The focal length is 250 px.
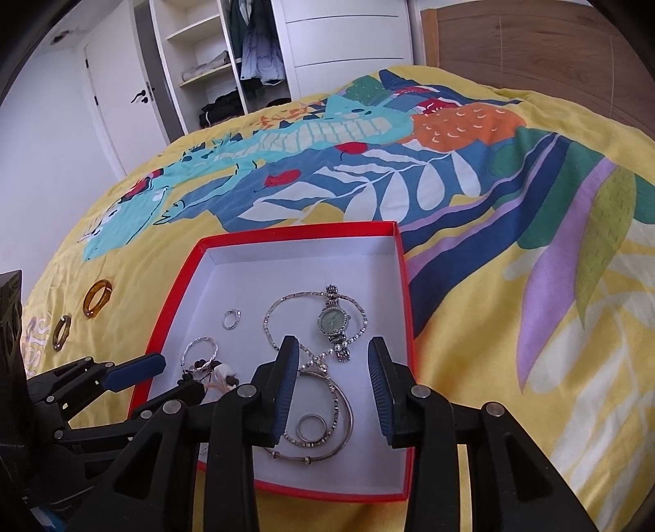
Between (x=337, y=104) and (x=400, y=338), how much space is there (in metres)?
0.84

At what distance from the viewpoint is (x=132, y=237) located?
37.6 cm

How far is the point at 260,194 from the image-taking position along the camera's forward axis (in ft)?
1.16

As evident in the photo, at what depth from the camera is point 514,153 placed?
248 millimetres

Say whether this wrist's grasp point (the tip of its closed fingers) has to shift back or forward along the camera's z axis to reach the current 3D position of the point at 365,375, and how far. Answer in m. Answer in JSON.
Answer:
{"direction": "forward", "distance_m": 0.039}

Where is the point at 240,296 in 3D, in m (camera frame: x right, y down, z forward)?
(-0.091, 0.016, 0.235)

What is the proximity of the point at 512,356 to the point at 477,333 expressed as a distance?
0.03 m

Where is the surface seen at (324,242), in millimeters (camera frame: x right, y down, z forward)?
(-8, -35, 233)

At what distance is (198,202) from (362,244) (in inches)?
12.80

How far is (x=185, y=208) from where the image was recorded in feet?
1.27

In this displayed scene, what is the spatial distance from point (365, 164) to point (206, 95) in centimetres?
178.0

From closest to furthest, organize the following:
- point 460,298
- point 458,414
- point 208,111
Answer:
point 458,414 → point 460,298 → point 208,111

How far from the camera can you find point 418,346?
0.540 feet

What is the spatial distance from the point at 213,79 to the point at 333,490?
6.893ft

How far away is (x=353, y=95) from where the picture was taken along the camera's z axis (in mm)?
735

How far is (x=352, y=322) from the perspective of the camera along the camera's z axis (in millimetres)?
198

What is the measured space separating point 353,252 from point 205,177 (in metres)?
0.42

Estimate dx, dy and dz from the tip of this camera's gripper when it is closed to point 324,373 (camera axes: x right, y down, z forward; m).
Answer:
(-0.007, 0.031, 0.044)

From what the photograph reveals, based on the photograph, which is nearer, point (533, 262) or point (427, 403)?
point (427, 403)

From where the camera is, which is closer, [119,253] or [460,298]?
[460,298]

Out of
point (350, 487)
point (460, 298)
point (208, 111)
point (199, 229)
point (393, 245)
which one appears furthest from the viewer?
point (208, 111)

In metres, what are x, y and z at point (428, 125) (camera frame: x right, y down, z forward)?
(0.188, -0.304, 0.407)

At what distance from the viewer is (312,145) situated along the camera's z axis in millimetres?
450

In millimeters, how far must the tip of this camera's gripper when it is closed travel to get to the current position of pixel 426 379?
69

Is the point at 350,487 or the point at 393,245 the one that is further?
the point at 393,245

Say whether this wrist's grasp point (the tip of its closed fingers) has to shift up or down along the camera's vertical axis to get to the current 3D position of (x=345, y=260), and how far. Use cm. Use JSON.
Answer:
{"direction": "up", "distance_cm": 5.5}

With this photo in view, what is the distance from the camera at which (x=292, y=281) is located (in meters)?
0.23
